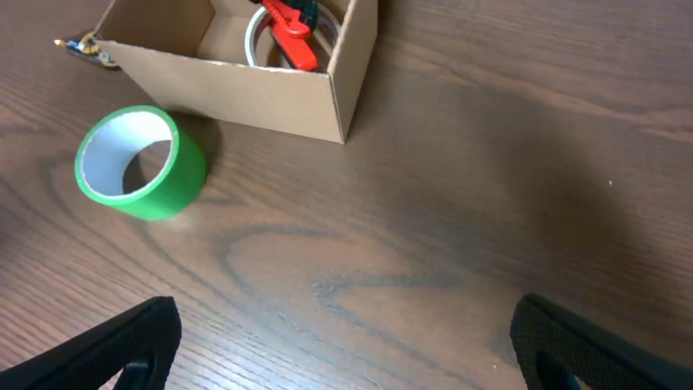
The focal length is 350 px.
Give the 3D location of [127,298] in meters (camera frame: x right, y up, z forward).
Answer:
(-0.181, -0.088, 0.292)

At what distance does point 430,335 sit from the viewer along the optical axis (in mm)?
262

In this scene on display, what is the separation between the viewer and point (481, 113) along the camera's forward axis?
0.320 meters

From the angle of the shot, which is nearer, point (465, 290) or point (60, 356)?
point (60, 356)

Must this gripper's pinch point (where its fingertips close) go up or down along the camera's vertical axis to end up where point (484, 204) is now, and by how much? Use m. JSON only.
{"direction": "up", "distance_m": 0.026}

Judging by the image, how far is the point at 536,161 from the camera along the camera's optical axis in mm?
300

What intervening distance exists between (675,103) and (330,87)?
0.308 m

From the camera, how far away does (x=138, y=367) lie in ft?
0.277

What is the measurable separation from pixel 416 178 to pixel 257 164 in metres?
0.144

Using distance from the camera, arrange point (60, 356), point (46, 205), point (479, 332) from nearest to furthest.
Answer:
1. point (60, 356)
2. point (479, 332)
3. point (46, 205)

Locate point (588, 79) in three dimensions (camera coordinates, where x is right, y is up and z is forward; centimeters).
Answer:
(22.7, 10.5, 32.2)

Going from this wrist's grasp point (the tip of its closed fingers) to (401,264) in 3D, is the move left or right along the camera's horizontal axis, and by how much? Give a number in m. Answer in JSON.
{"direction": "right", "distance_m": 0.046}

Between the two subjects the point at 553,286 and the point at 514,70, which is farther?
the point at 514,70

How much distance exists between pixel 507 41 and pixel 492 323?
0.266 meters

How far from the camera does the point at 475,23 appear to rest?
1.169 feet

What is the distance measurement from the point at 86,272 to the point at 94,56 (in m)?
0.237

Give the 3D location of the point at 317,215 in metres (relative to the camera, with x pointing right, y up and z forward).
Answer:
(-0.022, -0.019, 0.301)

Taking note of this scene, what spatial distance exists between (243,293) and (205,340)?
0.150 ft

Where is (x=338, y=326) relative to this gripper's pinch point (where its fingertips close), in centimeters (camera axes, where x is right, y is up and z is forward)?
(-0.4, -6.8, 17.5)

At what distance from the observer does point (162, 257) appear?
301 mm

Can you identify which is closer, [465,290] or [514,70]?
[465,290]

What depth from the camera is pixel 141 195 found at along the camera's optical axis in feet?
0.882

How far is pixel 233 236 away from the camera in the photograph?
0.302m

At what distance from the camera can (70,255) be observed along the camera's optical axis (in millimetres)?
310

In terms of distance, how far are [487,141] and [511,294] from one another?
131 mm

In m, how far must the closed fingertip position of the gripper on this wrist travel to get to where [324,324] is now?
0.189

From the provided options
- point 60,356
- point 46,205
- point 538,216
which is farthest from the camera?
point 46,205
